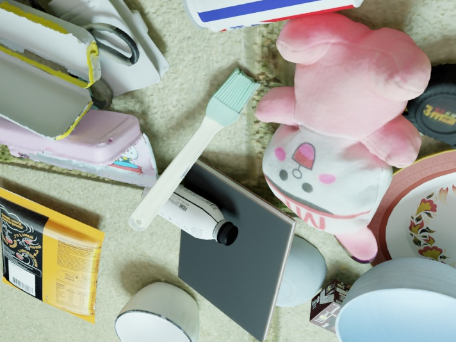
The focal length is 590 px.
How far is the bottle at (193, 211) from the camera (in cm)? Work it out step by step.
Opposite edges: (168, 198), (235, 241)
Real size across the view ≈ 8.5 cm
Size in the image = √((235 − 168)² + (241 − 198)²) = 80 px
Distance = focal length × real size ÷ size in the image = 590 × 8.5 ÷ 80 = 62.7 cm
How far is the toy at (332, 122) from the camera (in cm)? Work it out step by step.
Opposite edges: (411, 38), (347, 254)
Real size across the view ≈ 19.5 cm
Size in the image = √((411 − 347)² + (254 − 38)²) = 225 px
Distance = focal length × real size ÷ size in the image = 590 × 19.5 ÷ 225 = 51.1 cm
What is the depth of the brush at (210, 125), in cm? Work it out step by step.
Opposite edges: (249, 76), (131, 228)
Real size across the view ≈ 19.4 cm
Size in the image = √((249 − 131)² + (228 − 76)²) = 192 px
Distance = focal length × real size ÷ size in the image = 590 × 19.4 ÷ 192 = 59.6 cm
